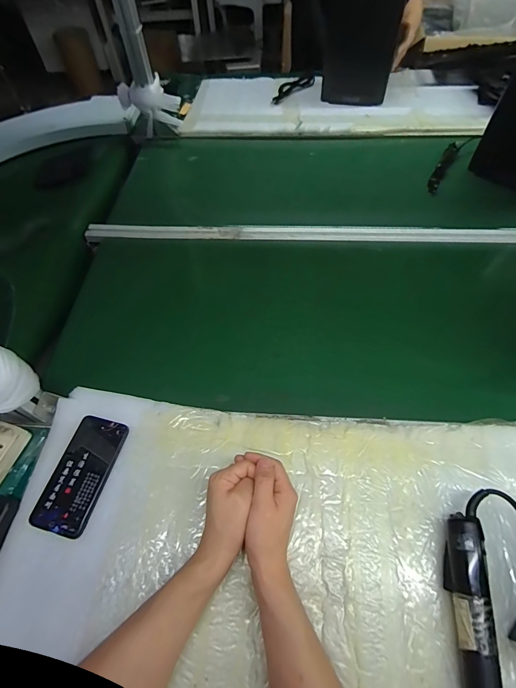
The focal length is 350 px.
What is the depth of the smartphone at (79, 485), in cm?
49.8
